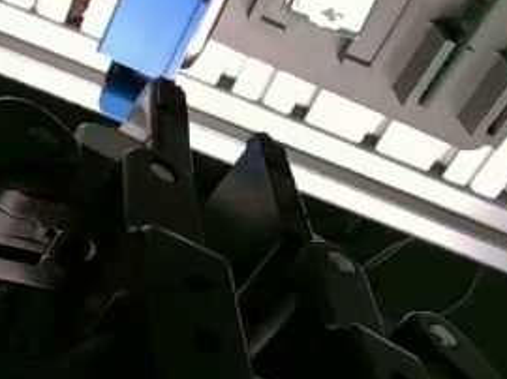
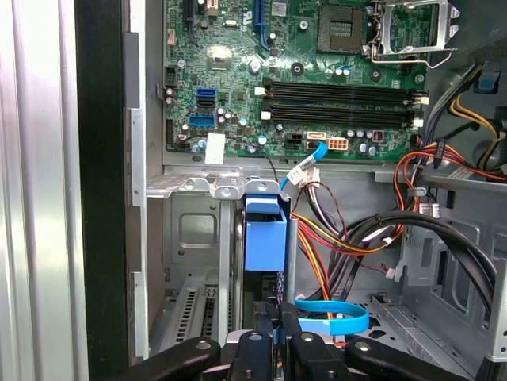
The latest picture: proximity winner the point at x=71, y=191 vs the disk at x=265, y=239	The disk at x=265, y=239
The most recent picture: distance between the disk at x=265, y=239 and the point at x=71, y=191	9in
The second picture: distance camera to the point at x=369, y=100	12in
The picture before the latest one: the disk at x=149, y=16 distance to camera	7in
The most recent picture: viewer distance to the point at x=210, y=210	12in
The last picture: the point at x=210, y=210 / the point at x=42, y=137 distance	7in
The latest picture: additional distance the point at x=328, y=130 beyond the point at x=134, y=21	6in
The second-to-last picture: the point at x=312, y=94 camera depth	15in
